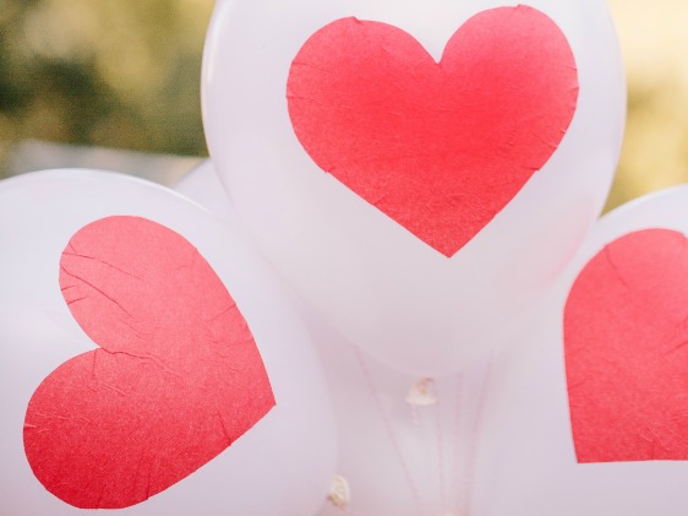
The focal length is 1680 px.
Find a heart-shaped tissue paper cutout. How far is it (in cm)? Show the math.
Location: (435, 117)
Edge pixels: (293, 124), (574, 107)
Size in the image = sqrt((574 - 293)**2 + (124 - 107)**2) = 282 px
Real size ~ 15.5 cm
Depth = focal length * real size / size in the image = 1680 * 15.5 / 282 = 92.3 cm
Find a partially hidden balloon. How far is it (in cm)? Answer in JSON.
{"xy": [413, 106], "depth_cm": 92.0}
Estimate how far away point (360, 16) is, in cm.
93.0
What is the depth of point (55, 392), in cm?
90.1
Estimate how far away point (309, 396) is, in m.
0.988
